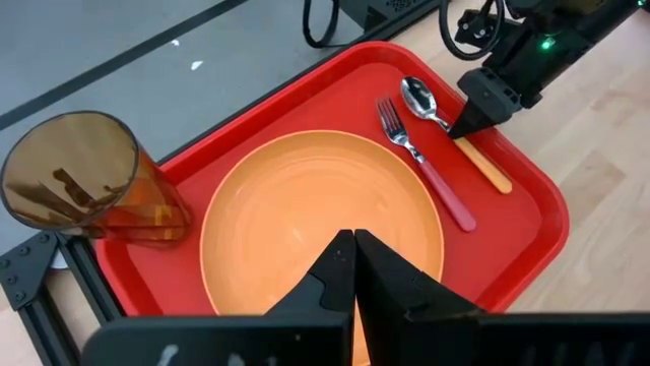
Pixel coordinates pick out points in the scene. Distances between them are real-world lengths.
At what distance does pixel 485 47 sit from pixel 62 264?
1.614ft

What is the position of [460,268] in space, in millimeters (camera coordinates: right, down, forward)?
(147, 92, 363)

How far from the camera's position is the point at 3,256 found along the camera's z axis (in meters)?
0.336

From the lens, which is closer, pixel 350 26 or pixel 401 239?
pixel 401 239

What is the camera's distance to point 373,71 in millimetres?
456

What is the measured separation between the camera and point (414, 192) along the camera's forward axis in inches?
14.47

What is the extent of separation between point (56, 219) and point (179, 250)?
142mm

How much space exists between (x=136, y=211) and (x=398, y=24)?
16.64 inches

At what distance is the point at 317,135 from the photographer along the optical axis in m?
0.377

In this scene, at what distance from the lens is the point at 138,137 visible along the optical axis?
1.372 metres

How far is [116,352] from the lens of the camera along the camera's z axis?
3.5cm

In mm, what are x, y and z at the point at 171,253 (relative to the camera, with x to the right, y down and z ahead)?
(-173, 75, 362)

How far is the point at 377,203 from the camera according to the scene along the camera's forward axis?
37.9 centimetres

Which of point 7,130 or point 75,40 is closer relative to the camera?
point 7,130

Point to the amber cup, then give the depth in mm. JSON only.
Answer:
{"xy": [86, 183], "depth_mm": 273}

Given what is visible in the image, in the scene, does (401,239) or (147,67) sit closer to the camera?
(401,239)

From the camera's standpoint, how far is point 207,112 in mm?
1424

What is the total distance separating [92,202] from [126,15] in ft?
5.854
